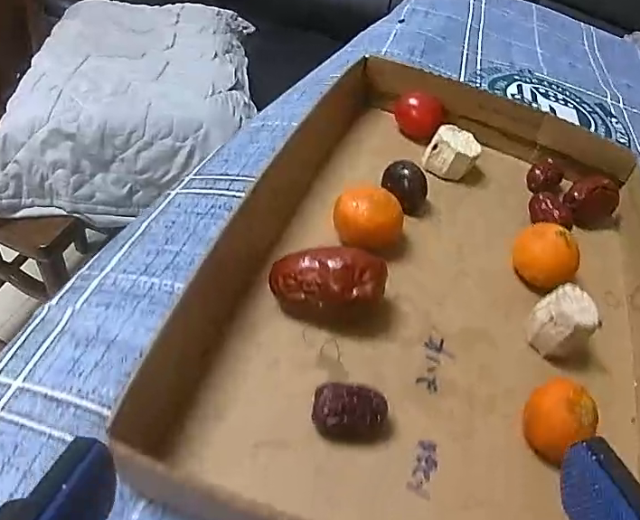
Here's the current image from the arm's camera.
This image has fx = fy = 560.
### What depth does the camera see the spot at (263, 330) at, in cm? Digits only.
22.5

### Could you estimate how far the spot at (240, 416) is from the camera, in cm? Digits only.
19.6

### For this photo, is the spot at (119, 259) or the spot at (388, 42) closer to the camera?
spot at (119, 259)

